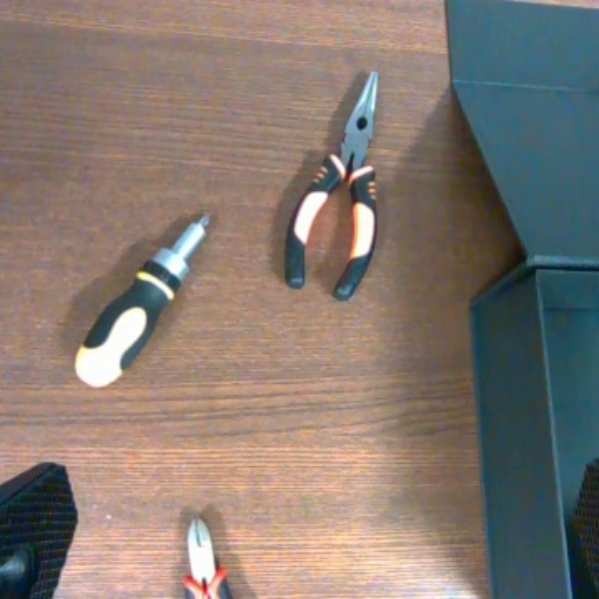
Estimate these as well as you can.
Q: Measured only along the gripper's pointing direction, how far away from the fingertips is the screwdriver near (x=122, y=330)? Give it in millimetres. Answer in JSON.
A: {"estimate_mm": 183}
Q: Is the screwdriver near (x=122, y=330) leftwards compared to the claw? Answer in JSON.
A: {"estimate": true}
